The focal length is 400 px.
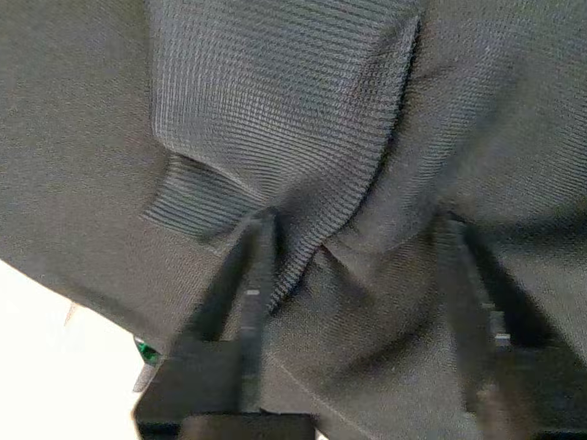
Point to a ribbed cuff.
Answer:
[270,110]

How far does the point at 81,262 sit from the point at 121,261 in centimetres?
1.9

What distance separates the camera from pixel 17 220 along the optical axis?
157mm

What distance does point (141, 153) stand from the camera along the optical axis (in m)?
0.12

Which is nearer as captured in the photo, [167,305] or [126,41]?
[126,41]

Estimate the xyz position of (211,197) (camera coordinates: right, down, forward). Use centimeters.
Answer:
(-2.4, -0.7, 11.7)

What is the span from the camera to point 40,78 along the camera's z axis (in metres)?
0.12

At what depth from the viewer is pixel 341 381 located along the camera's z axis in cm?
14.2

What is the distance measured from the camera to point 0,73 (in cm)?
12.3

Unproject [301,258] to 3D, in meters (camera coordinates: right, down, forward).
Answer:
(0.002, 0.011, 0.115)

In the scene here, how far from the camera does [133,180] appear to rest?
0.422 feet

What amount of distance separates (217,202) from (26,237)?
0.305 feet

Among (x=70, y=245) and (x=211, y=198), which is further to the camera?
(x=70, y=245)

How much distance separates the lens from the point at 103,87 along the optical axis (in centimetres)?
12.1

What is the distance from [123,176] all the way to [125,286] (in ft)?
0.21

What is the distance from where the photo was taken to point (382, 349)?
0.13m

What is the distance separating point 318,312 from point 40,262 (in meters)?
0.12
